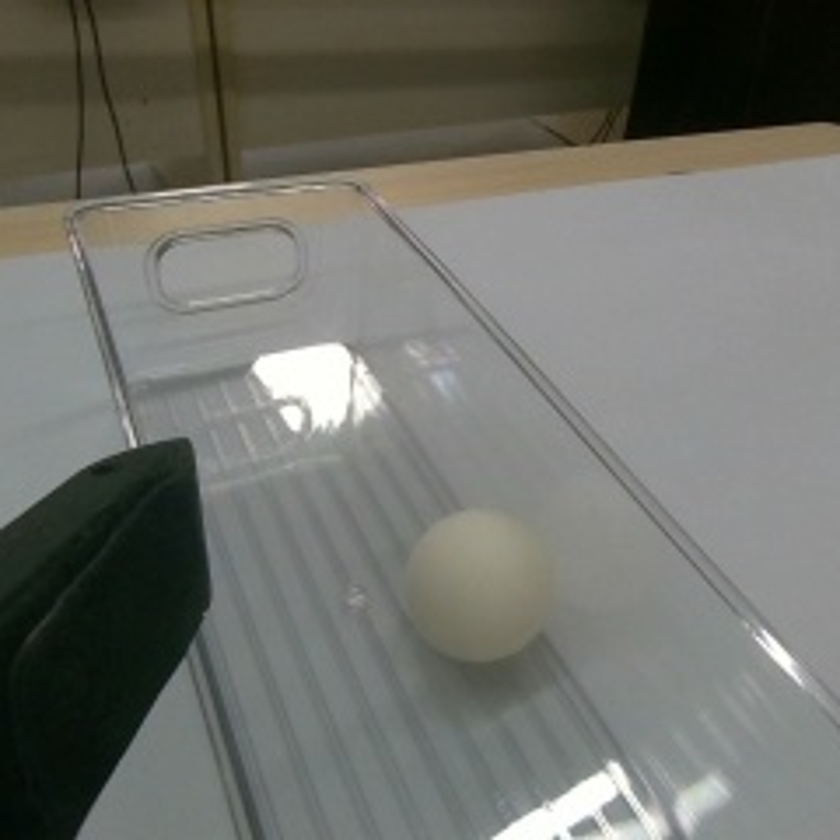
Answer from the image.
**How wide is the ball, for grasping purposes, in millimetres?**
38

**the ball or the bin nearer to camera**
ball

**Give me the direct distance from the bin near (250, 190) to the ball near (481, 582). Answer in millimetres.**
161

